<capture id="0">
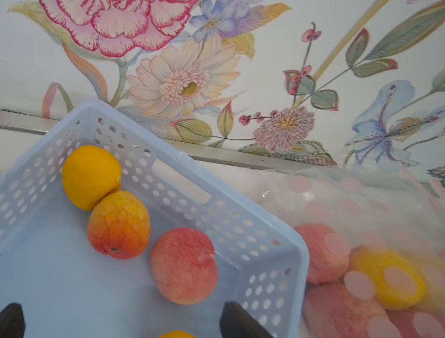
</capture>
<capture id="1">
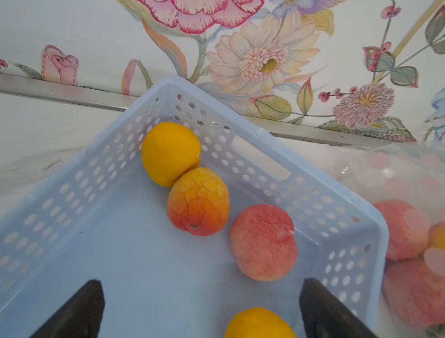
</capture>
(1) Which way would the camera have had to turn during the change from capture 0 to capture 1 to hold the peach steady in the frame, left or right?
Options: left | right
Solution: right
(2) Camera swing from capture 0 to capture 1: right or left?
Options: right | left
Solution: left
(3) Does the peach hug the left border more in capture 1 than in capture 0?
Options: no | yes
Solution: no
